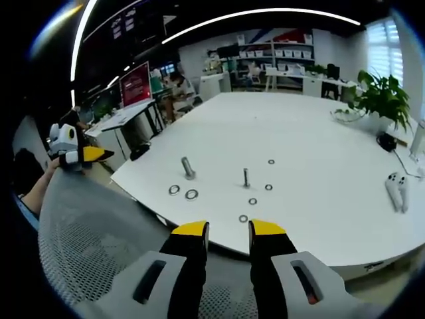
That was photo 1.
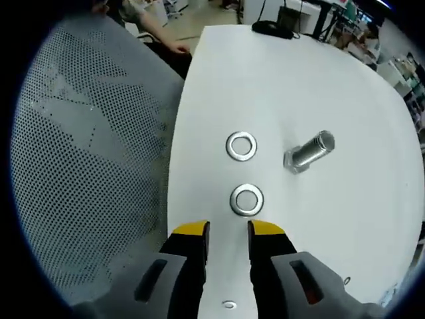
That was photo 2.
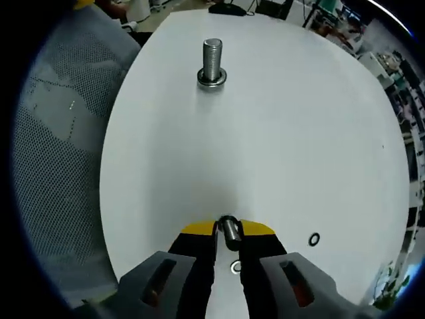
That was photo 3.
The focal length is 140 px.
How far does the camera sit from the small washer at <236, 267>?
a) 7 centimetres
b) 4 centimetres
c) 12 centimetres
c
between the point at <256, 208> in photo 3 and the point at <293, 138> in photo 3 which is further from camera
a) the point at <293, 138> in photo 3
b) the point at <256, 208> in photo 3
a
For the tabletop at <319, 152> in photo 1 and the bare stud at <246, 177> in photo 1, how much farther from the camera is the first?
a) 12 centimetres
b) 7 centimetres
b
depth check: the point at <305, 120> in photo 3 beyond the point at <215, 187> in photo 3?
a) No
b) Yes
b
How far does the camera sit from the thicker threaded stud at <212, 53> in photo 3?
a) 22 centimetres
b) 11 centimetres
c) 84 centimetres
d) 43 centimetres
b
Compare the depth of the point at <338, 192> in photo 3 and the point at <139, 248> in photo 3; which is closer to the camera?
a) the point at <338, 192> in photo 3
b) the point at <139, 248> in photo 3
b
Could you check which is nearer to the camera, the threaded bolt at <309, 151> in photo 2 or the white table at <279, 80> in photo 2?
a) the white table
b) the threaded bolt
b
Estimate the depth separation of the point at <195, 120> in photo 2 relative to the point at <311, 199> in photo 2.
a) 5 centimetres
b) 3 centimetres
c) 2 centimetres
b
